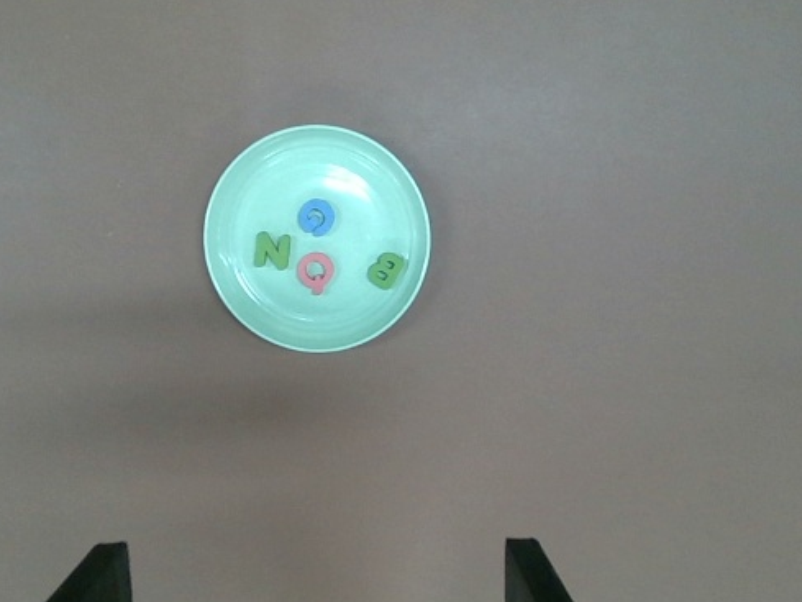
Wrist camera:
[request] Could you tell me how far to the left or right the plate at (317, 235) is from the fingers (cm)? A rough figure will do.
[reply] Left: 2 cm
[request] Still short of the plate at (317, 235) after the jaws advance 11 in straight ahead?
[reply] Yep
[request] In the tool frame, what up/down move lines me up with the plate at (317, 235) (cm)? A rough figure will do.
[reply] Up: 9 cm
